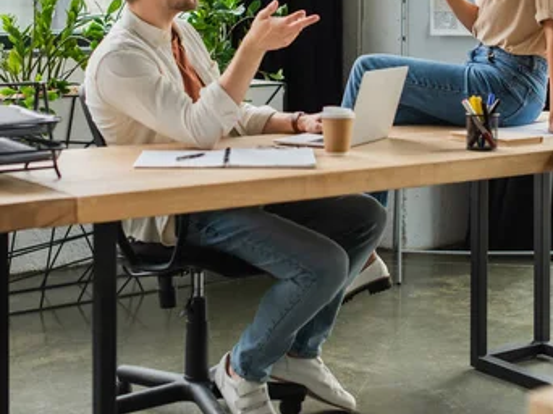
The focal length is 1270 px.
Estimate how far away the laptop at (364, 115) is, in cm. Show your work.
Opposite edges: (301, 146), (404, 67)
Actual span: about 30.9 cm
Span in the image = sqrt((404 - 301)^2 + (146 - 67)^2) = 130 px
Depth = focal length * actual span / span in the image = 1270 * 30.9 / 130 = 301.9 cm
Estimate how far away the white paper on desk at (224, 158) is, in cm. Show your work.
Opposite edges: (137, 157), (315, 157)
Actual span: about 37.7 cm
Span in the image = 315 - 137 = 178 px
Depth = focal length * actual span / span in the image = 1270 * 37.7 / 178 = 269.0 cm
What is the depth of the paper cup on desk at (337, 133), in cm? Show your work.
Opposite edges: (336, 106), (336, 154)
Actual span: about 10.7 cm
Span in the image = 154 - 106 = 48 px
Depth = focal length * actual span / span in the image = 1270 * 10.7 / 48 = 283.1 cm
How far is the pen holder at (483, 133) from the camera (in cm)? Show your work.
Opposite edges: (482, 116), (482, 151)
Actual span: about 8.4 cm
Span in the image = 151 - 116 = 35 px
Depth = focal length * actual span / span in the image = 1270 * 8.4 / 35 = 304.8 cm
